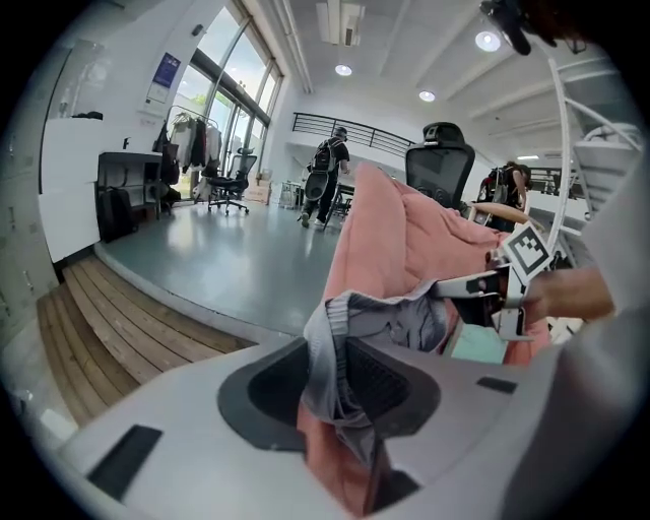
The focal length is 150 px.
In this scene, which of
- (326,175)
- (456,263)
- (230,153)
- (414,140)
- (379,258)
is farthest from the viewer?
(414,140)

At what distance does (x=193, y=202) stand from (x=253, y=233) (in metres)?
2.112

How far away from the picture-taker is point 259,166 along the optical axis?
171.43 inches

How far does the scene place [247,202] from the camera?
3.513 metres

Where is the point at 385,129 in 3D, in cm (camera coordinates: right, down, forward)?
(225.2, -514.2, 464.3)

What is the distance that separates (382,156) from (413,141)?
5.072 feet

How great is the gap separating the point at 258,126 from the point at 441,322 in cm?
579.6

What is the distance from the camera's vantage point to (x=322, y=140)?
5023 mm

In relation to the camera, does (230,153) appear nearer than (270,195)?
Yes

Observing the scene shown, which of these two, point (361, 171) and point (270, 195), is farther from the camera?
point (270, 195)

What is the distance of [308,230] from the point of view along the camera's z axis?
2.263 m

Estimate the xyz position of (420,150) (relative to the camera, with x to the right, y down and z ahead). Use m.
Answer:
(0.642, -0.762, 0.818)

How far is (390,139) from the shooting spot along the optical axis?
15.800ft

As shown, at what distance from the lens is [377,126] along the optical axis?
4629 millimetres

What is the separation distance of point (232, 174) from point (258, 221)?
124.0 centimetres

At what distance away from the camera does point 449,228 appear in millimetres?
305

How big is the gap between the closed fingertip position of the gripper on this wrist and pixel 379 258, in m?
0.168

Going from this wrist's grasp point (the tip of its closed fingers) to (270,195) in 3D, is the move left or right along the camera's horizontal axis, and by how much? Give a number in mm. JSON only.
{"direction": "left", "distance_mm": 1622}

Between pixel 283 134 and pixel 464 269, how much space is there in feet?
21.738

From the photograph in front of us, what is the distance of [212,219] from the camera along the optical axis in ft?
5.581

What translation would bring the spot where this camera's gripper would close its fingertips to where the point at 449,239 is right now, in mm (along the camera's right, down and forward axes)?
(278, -105, 191)

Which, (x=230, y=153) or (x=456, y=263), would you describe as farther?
(x=230, y=153)

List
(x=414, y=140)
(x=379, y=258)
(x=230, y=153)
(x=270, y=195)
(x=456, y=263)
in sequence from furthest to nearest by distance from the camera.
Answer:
(x=414, y=140) → (x=270, y=195) → (x=230, y=153) → (x=456, y=263) → (x=379, y=258)

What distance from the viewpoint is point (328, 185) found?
7.761ft

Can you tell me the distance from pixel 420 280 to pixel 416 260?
44 mm

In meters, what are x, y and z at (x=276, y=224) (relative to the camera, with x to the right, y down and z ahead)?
(-0.738, -0.531, 2.130)
